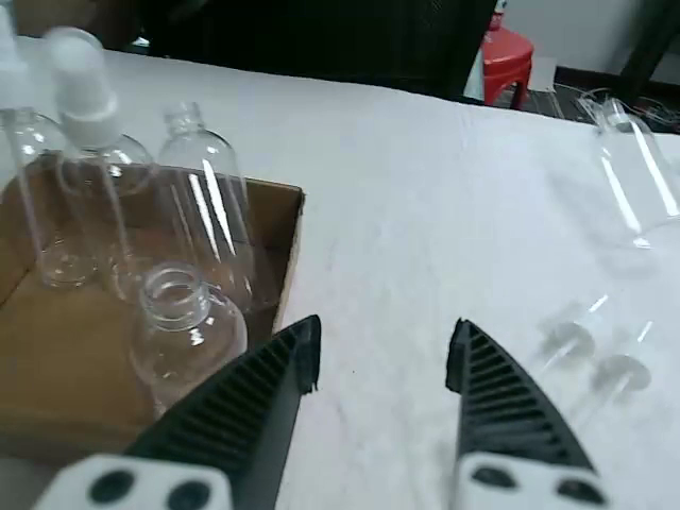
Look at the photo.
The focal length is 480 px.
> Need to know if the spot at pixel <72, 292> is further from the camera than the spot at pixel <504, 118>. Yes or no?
no
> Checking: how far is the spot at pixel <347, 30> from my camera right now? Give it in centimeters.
~60.8 centimeters
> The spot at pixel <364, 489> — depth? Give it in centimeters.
~25.5 centimeters
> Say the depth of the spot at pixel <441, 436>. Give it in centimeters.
~27.9 centimeters
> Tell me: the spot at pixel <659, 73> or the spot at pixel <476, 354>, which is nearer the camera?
the spot at pixel <476, 354>
